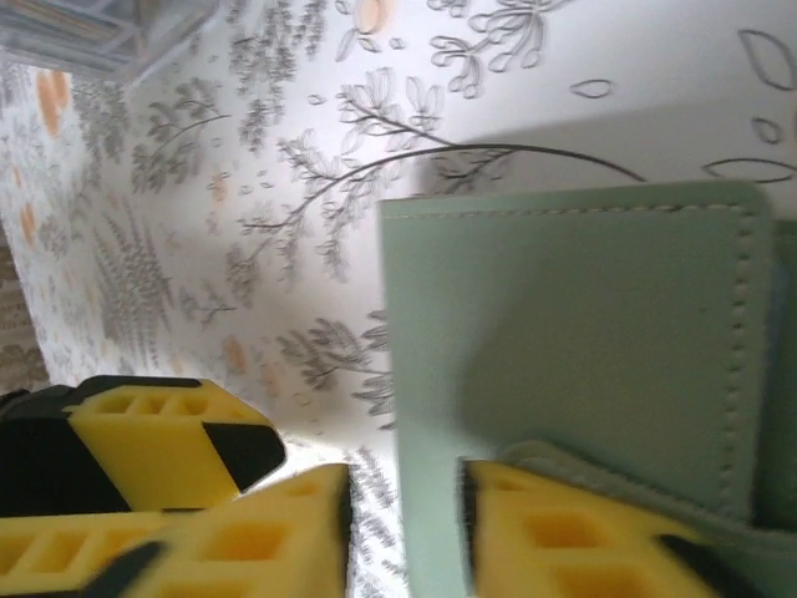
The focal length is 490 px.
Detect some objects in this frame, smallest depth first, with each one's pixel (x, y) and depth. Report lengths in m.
1. green leather wallet: [624, 330]; 0.070 m
2. clear plastic box: [115, 40]; 0.174 m

